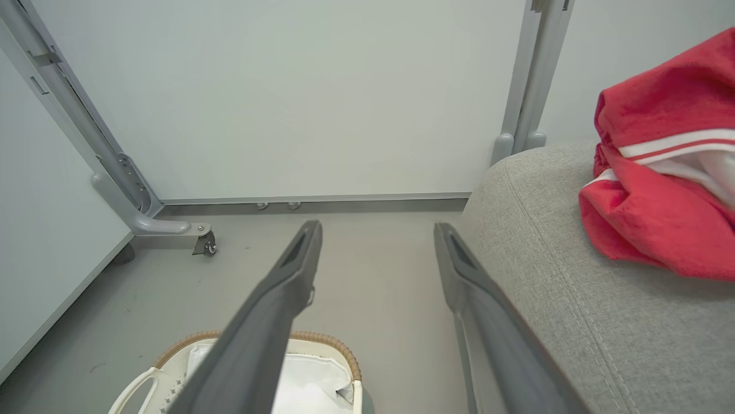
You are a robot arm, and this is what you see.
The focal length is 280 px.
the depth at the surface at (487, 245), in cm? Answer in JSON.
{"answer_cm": 32.2}
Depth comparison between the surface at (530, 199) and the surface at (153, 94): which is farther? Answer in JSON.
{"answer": "surface at (153, 94)"}
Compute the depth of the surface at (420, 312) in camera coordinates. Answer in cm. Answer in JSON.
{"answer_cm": 56.1}
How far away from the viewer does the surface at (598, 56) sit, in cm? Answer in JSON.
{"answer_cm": 50.6}
